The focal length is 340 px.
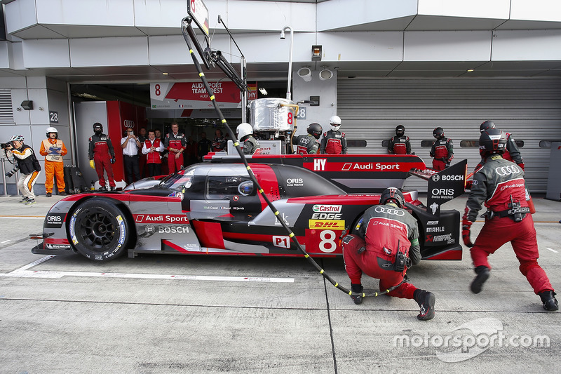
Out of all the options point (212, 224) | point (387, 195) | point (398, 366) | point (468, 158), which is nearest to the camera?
point (398, 366)

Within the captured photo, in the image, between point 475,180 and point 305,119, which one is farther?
point 305,119

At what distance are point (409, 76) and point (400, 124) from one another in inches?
56.9

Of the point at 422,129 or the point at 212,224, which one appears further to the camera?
the point at 422,129

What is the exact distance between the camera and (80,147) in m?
11.7

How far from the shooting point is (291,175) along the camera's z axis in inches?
163

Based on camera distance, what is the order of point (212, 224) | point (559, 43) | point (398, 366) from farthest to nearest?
point (559, 43) > point (212, 224) > point (398, 366)

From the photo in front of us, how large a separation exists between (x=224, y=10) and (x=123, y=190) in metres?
5.98

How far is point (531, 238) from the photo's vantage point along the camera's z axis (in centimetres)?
322

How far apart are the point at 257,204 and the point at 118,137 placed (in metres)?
9.63

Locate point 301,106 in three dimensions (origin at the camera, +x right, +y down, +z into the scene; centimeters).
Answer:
(59, -228, 974)

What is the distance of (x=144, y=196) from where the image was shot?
4105 millimetres

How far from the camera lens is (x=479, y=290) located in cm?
329

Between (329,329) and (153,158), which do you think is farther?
(153,158)

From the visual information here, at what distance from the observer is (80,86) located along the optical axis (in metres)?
12.6

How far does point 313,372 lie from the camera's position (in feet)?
7.32

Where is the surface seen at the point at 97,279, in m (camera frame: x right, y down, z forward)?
(-1.99, 1.01, 3.76)

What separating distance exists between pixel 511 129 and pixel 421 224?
30.0 ft

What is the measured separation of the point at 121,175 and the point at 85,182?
3.64 feet

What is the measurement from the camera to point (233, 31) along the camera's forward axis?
8.87m

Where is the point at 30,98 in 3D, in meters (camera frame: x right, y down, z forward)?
(-7.57, -2.68, 10.43)

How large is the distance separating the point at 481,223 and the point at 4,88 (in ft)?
44.2

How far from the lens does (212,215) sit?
4.04 metres
